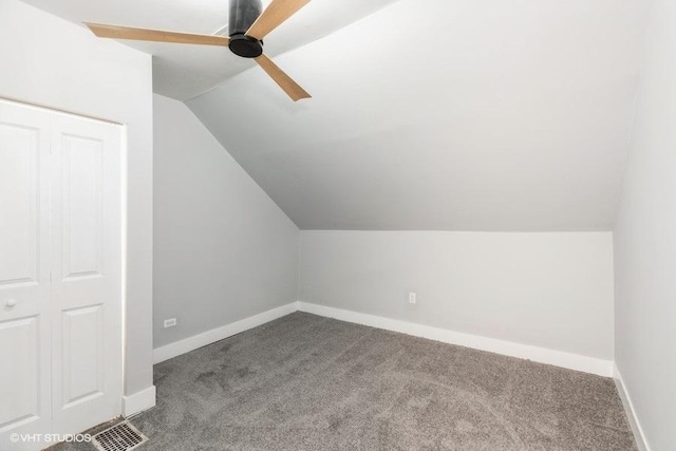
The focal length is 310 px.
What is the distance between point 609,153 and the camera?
2057mm

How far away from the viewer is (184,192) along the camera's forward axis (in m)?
3.08

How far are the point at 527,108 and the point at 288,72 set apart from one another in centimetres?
165

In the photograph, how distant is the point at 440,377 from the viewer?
2.56 metres

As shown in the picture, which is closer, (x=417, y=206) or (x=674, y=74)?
(x=674, y=74)

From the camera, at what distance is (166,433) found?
1900 millimetres

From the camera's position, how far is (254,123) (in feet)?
9.69

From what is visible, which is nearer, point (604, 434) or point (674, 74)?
point (674, 74)

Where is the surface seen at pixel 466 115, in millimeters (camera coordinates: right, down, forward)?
(893, -764, 2164)

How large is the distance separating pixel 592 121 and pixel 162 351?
12.4 feet

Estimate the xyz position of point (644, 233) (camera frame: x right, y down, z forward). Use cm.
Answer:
(165, 5, 168)

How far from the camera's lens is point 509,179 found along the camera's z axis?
98.6 inches

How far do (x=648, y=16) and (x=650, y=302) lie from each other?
1373mm

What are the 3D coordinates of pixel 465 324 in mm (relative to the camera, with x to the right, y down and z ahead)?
(1329, 1037, 3248)

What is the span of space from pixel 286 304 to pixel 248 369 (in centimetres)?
159

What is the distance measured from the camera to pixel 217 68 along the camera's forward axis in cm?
239

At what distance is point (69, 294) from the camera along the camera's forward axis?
1900mm

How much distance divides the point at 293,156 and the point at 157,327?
6.79ft

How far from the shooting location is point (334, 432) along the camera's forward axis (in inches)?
74.9

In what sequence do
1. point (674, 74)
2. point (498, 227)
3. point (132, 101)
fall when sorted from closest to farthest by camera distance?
point (674, 74) → point (132, 101) → point (498, 227)

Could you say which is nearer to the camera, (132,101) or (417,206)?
(132,101)

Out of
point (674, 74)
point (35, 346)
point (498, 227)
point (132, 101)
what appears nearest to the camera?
point (674, 74)

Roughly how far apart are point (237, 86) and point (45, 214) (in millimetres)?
1623
